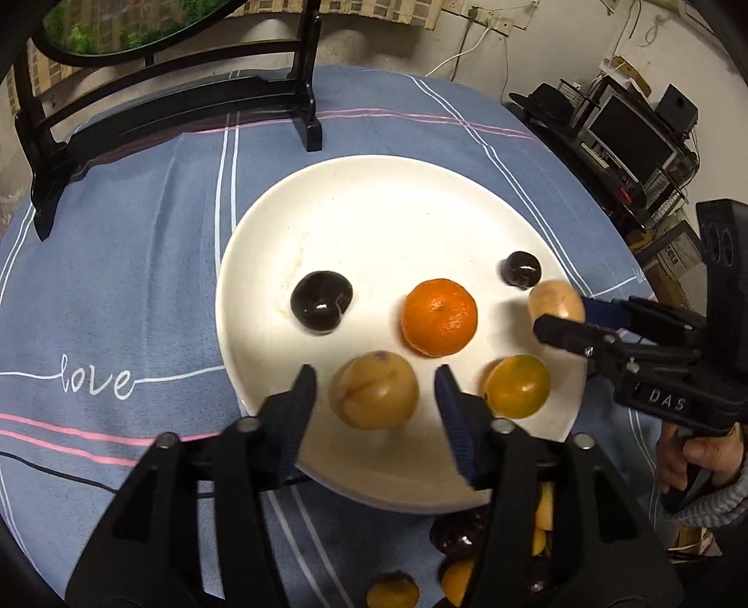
How wide is the tangerine at 440,313, for grasping purposes? Round it.
4 centimetres
Tell which is farther away: the tangerine at 440,313 or the tan round fruit at 375,391.
The tangerine
Give the depth of the white oval plate at 388,222 relative to the camera. Round it.
22 centimetres
